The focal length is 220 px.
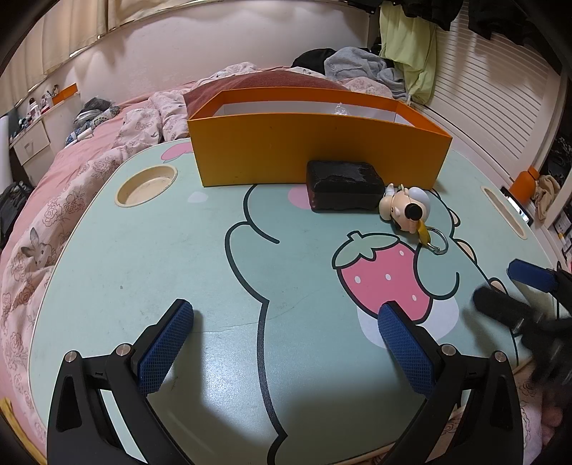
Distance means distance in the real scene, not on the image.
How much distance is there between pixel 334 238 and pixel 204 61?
4.315 ft

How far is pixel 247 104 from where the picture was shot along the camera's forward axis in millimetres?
236

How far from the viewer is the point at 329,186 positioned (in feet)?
0.49

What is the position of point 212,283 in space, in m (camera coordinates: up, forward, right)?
(-0.026, 0.126, -0.044)

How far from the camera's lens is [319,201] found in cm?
15.7

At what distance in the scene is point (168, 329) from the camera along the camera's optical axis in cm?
8.1

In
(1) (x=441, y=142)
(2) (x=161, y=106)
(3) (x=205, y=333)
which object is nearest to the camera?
(3) (x=205, y=333)

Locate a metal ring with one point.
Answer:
(437, 241)

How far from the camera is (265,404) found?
81 millimetres

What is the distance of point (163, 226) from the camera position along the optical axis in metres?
0.16

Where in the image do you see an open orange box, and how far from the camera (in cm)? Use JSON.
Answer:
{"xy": [315, 150], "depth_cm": 16.6}

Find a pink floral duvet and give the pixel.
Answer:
(47, 215)

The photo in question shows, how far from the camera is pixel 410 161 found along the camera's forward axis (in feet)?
0.56

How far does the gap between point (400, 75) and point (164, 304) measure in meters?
1.18

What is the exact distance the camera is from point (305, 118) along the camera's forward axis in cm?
14.4

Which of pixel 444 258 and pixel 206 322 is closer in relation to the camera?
pixel 206 322

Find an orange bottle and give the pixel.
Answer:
(524,184)

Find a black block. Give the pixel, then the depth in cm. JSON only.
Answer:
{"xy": [345, 186], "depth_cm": 15.0}

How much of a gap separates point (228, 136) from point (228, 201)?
0.05 metres

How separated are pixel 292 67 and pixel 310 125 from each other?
1132 millimetres

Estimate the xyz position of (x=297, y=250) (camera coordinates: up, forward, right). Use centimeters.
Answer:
(-0.7, 14.3, 0.8)

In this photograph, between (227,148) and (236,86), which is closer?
(227,148)

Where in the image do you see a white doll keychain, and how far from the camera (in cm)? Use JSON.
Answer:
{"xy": [408, 211], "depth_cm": 13.1}
